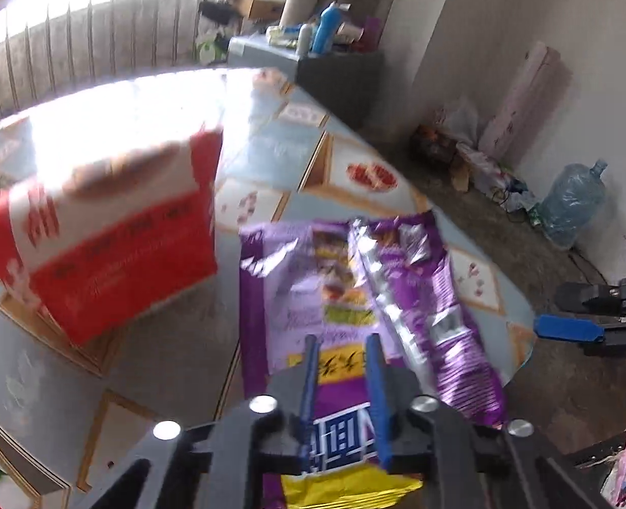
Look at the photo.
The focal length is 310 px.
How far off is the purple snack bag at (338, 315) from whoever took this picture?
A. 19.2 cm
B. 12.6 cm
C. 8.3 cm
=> A. 19.2 cm
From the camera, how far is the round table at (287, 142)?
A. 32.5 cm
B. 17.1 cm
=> A. 32.5 cm
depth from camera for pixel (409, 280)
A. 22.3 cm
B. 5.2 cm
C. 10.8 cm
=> A. 22.3 cm
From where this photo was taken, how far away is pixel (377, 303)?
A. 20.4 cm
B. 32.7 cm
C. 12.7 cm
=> A. 20.4 cm
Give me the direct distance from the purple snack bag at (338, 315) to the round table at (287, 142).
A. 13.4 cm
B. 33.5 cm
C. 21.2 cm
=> C. 21.2 cm
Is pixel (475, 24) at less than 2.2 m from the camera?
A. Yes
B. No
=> A. Yes
